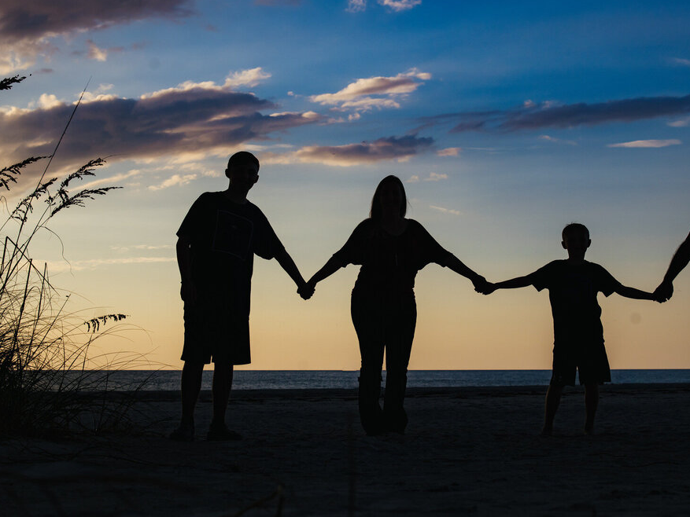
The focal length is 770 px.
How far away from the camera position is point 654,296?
6175 mm

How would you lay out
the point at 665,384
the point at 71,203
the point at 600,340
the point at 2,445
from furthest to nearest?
the point at 665,384 → the point at 600,340 → the point at 71,203 → the point at 2,445

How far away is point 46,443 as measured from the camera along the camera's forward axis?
4.20m

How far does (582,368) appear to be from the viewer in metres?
5.70

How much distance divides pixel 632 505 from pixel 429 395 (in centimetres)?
869

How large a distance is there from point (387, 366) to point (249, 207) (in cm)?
156

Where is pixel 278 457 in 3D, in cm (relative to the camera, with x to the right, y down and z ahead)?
(-36, 107, 418)

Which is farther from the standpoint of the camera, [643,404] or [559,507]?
[643,404]

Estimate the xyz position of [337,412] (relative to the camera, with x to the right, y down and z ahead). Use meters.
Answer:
(-0.08, 1.57, 7.94)

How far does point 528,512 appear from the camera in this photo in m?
2.42

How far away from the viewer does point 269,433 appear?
5.78 m

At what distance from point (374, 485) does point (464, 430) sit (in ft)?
9.28

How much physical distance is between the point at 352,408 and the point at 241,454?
4592 mm

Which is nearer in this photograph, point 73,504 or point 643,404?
point 73,504

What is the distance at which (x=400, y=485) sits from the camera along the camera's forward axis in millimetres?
3137

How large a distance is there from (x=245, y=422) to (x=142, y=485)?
3.71 m

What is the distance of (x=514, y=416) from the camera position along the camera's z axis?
7.37m

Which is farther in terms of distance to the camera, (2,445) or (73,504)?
(2,445)

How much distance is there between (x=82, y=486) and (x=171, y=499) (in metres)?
0.54

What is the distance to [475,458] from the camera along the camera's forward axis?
413cm

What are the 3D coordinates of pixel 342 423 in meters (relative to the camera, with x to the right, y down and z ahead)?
(-0.02, 1.38, 6.50)

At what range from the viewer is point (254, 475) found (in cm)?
350

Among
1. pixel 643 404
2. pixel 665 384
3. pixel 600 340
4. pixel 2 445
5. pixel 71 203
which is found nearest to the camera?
pixel 2 445
